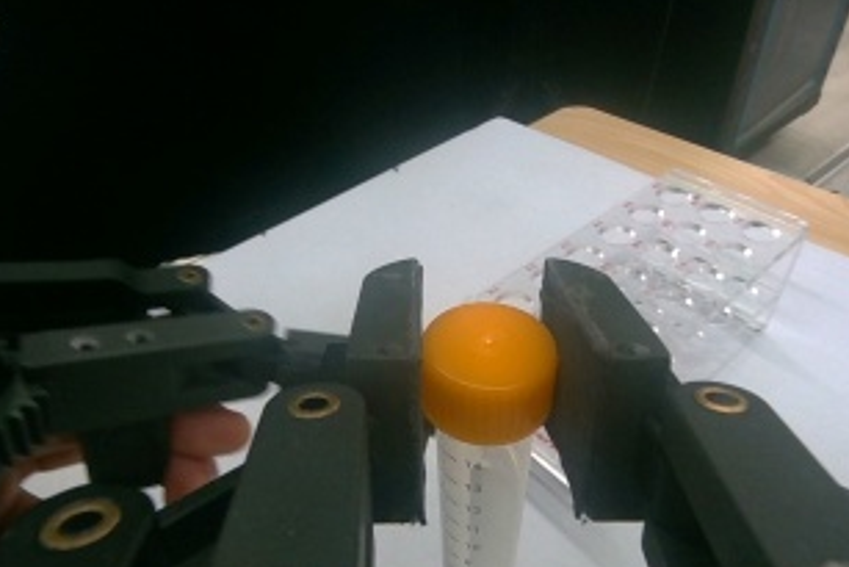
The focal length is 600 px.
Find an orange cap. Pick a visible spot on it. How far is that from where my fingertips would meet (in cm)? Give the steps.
Where the fingertips would meet: pixel (486, 353), depth ≈ 11.2 cm
Orange cap: pixel (490, 352), depth ≈ 9.0 cm
Forward = object depth - fingertip depth = 9.0 - 11.2 = -2.2 cm
Right of the fingertips ≈ -0.1 cm
Down from the fingertips ≈ -0.1 cm
Total distance = √(forward² + right² + down²) = √((-2.2)² + (-0.1)² + (-0.1)²) = 2.2 cm
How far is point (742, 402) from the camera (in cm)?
7.5
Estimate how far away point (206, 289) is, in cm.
14.2
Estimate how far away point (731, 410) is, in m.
0.072
